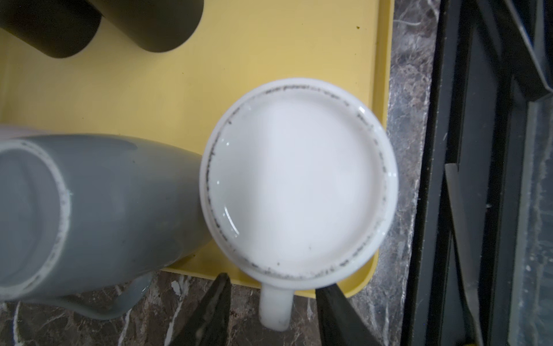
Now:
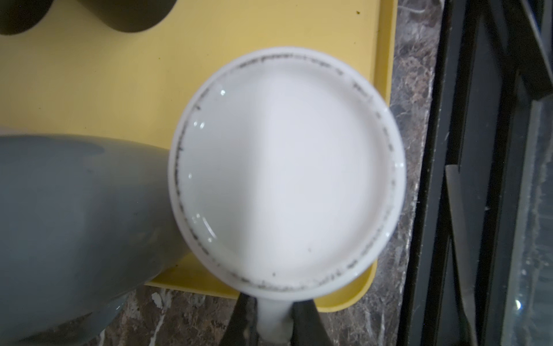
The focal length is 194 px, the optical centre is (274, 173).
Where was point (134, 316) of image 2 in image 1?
[155, 302]
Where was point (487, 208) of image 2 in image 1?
[488, 205]
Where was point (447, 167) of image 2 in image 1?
[446, 165]
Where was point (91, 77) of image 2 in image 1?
[126, 90]
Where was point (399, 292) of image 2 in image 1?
[402, 286]
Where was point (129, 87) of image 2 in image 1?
[156, 98]
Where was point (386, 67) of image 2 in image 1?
[384, 75]
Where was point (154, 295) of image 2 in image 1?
[173, 283]
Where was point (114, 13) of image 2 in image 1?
[147, 37]
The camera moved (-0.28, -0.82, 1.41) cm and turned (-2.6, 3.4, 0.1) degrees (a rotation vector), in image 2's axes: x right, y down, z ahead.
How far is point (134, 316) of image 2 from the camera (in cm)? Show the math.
Match in image 1: (155, 302)
Lens distortion: small, but non-square pixels can throw off triangulation
Estimated depth ≈ 15.3 cm
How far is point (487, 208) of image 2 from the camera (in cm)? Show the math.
Match in image 1: (488, 205)
Lens distortion: small
With the camera's turn undone = (488, 205) rotated by (2.6, -3.4, -0.1) degrees = (463, 194)
Shift in x = 463 - 487 = -24 px
Pixels from centre = 463 - 274 = 189 px
Depth = (focal length × move right - pixels from centre × move ahead) / shift = (194 × (-0.28) - 189 × 1.41) / (-24) = (-54.32 - 266.49) / (-24) = -320.81 / (-24) = 13.4 cm
